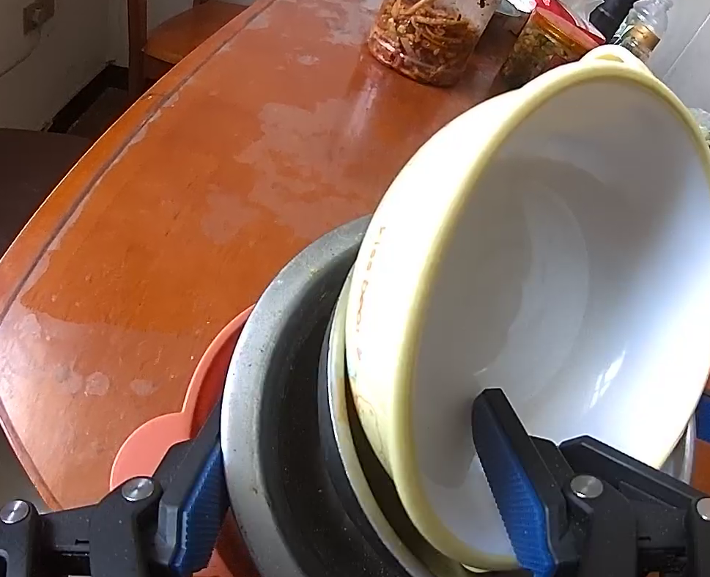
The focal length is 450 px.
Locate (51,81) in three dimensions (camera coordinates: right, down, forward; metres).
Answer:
(-0.823, -0.551, 0.916)

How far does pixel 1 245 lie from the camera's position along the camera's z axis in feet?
1.490

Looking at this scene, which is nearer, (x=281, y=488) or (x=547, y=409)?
(x=281, y=488)

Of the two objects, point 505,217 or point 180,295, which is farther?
point 180,295

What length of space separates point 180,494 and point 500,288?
9.5 centimetres

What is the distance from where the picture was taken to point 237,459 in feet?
0.299

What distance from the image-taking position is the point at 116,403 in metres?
0.147

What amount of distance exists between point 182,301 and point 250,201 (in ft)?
0.228

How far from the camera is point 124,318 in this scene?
16.7 centimetres

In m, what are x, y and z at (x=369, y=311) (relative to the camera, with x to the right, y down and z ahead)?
(0.003, 0.004, 0.082)

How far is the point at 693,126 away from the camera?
0.261 ft

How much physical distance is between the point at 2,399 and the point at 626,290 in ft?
0.731

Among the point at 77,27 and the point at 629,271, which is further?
the point at 77,27

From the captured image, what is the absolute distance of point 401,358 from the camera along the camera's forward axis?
7.0 centimetres

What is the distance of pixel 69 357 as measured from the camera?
0.491 ft

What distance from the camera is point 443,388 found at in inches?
4.53

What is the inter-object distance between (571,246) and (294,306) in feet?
0.269

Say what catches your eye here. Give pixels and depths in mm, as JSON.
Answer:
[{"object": "grey dish", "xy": [290, 509], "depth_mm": 91}, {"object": "yellow bowl", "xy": [561, 282], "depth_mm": 127}, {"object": "pink plate", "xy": [151, 440], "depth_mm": 112}]
